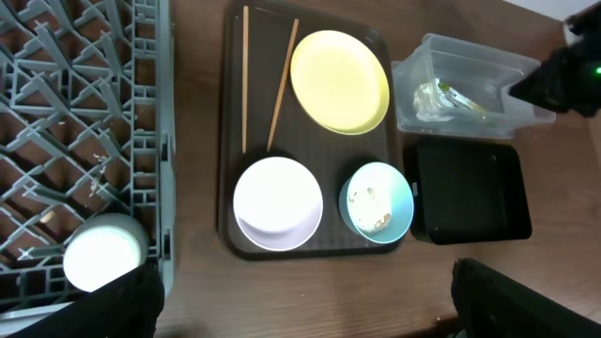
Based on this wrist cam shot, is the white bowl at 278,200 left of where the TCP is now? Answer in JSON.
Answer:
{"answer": true}
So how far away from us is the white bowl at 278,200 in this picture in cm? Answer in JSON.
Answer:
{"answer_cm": 43.1}
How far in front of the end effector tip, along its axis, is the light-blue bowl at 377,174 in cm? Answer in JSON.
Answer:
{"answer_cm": 36.4}
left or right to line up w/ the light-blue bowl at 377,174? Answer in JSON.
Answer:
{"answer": "right"}
